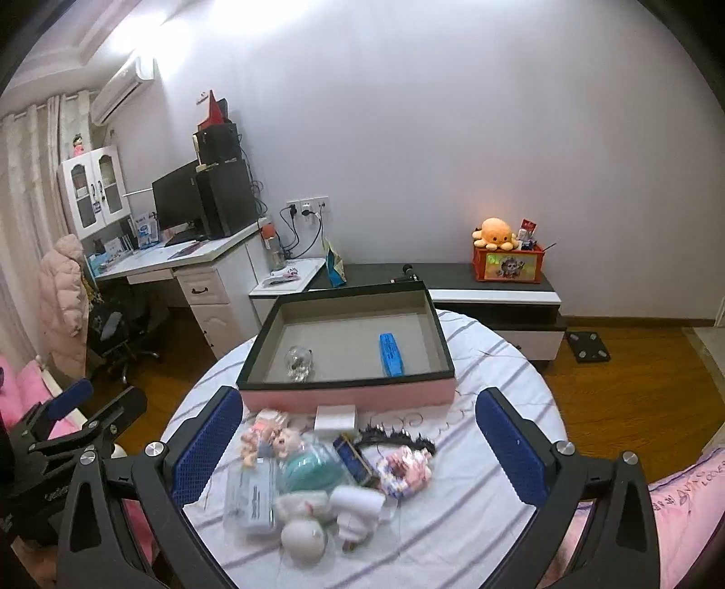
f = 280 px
front-most of the white block at [335, 418], the teal jar at [308, 471] = teal jar
shallower of the plush octopus at [496, 233] and the blue marker at [391, 354] = blue marker
camera depth of the point at [468, 318] (inches) = 19
